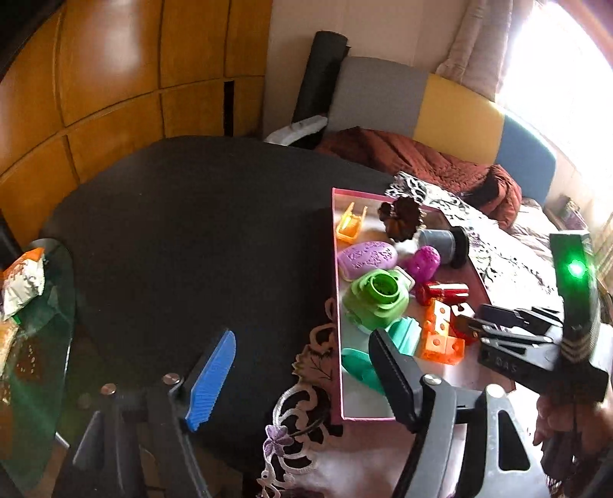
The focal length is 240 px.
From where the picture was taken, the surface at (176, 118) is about 66.9 centimeters away.
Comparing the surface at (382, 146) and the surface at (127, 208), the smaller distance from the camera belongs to the surface at (127, 208).
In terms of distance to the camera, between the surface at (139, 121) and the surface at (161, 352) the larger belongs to the surface at (139, 121).
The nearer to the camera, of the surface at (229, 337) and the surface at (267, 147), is the surface at (229, 337).
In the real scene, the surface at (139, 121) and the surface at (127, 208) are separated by 51.0 centimeters, point to point.
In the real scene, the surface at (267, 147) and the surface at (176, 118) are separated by 51.7 centimeters, point to point.
